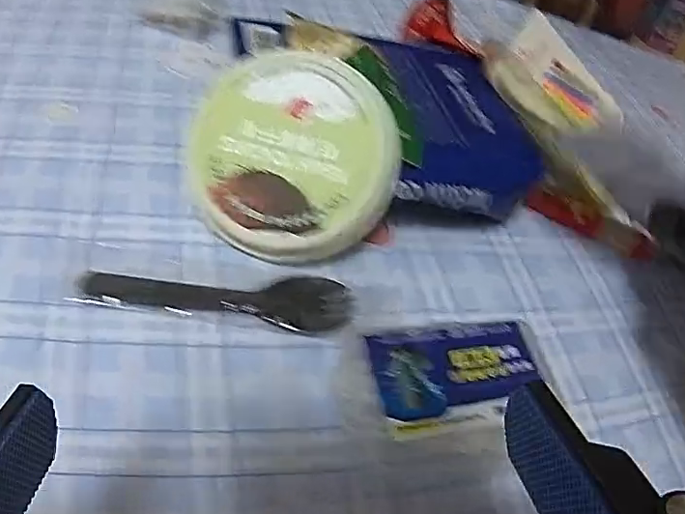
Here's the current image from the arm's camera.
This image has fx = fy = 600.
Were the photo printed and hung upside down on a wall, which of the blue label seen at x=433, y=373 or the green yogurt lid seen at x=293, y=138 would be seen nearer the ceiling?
the blue label

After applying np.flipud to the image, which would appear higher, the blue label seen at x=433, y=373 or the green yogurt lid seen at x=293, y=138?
the blue label

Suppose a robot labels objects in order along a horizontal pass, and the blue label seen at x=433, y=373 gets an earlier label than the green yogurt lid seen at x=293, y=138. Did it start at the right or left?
right

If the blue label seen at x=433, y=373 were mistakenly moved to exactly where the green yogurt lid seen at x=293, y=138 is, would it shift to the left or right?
left

